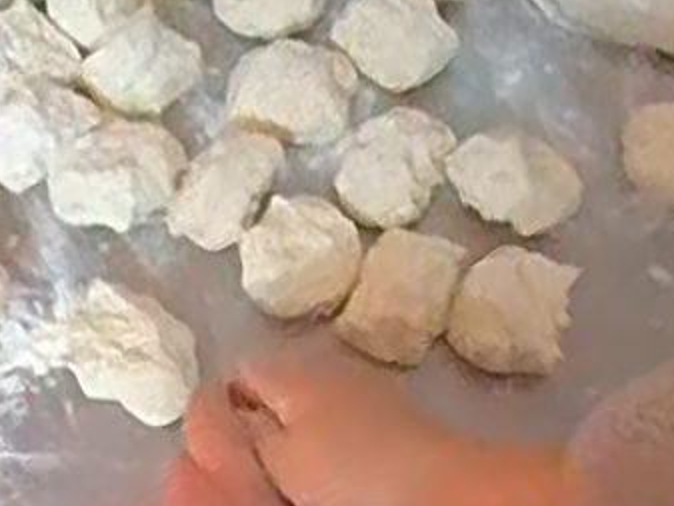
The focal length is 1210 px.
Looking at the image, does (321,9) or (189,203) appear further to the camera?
(321,9)

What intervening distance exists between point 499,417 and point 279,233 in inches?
5.09

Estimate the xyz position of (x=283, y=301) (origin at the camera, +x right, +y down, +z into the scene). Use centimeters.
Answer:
(-2.5, 2.2, 55.5)

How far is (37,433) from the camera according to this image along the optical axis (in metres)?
0.541

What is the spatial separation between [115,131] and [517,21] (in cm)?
21.9

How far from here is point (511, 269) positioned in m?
0.559

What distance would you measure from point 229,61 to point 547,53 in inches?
6.52

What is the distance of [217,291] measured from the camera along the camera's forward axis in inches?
22.84

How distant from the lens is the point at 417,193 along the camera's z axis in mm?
576

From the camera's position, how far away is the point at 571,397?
0.549 meters

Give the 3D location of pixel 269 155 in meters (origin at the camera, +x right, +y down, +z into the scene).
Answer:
(-0.033, -0.047, 0.576)

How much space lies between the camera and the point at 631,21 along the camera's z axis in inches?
23.98

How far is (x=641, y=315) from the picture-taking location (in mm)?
562

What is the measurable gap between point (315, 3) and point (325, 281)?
0.516 ft

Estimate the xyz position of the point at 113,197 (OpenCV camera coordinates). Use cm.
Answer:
(-10.5, -2.6, 56.3)

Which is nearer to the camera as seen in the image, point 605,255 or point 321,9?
point 605,255

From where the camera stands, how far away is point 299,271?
555 mm

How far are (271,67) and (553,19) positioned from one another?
0.153 metres

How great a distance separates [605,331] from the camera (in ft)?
1.824

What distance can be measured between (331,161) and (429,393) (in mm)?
128
